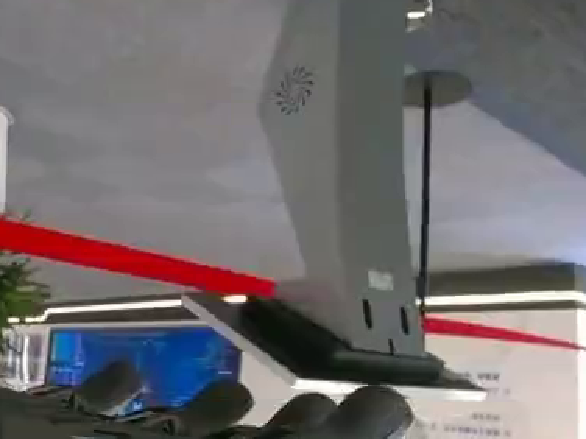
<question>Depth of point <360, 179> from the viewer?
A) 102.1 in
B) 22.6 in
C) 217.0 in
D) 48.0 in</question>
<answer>D</answer>
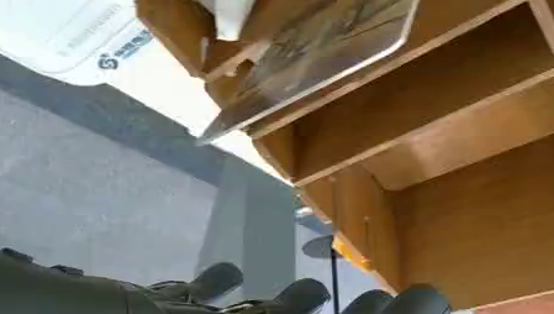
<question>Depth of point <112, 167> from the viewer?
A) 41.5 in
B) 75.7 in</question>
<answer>B</answer>
